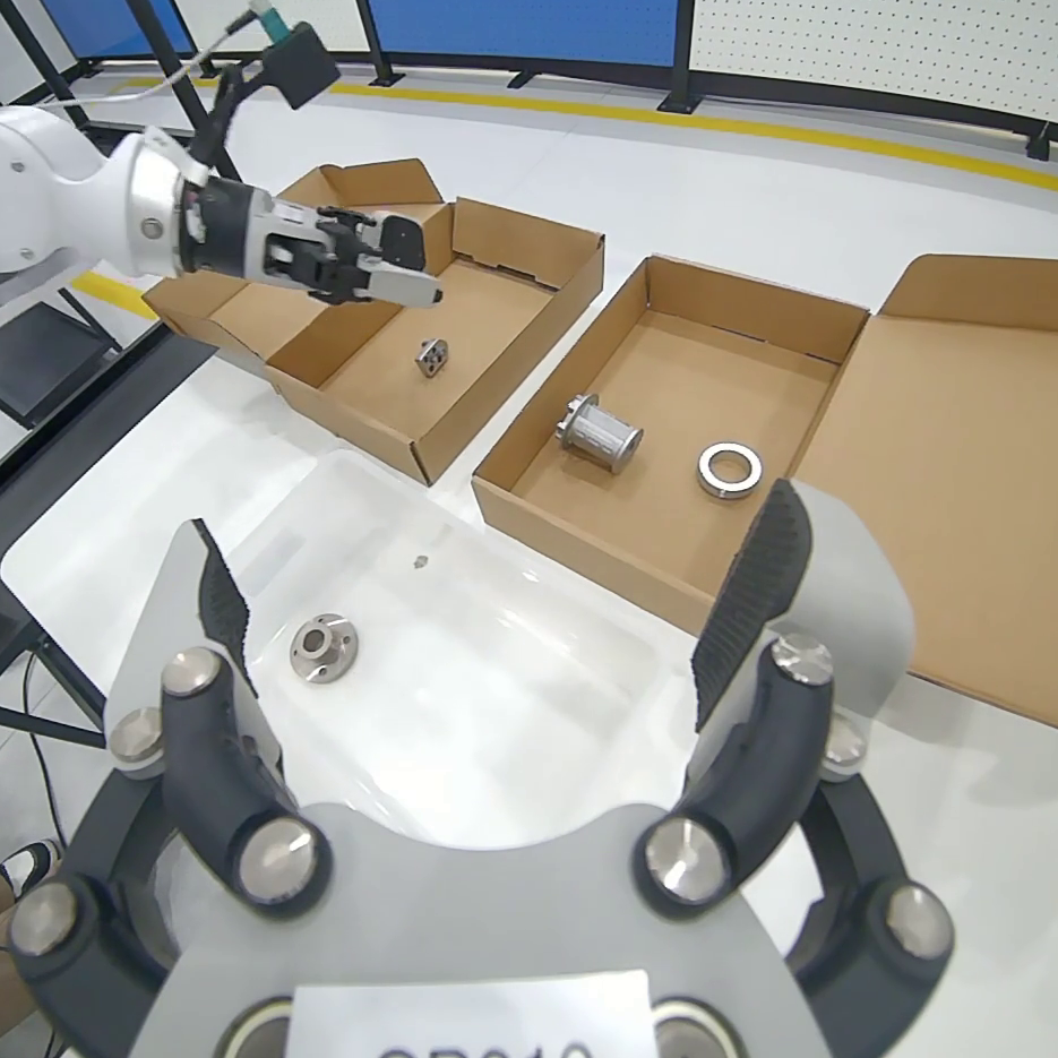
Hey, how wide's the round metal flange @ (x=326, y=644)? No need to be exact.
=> ~5 cm
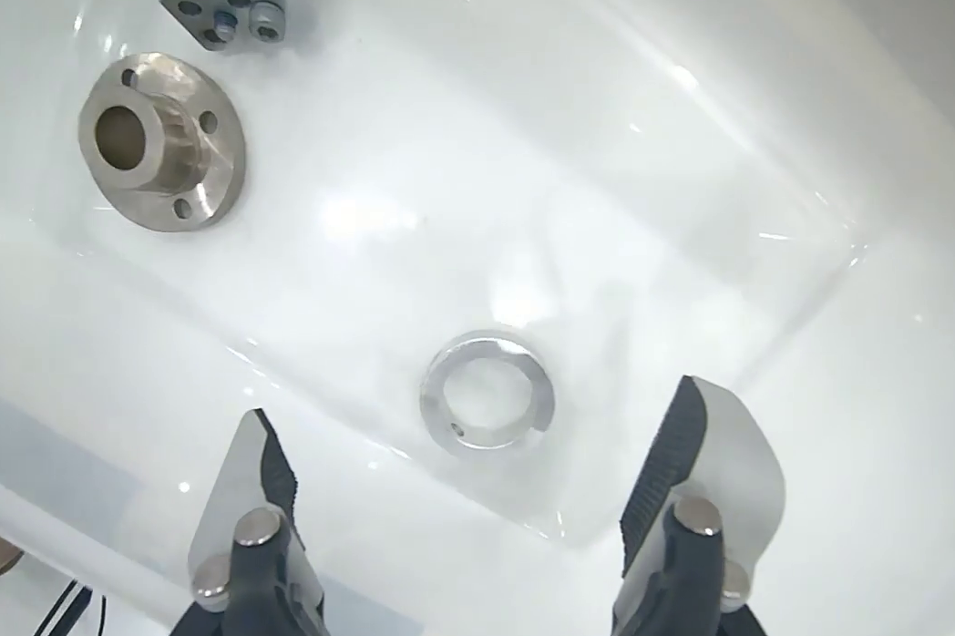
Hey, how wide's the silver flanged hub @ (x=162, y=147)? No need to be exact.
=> ~5 cm
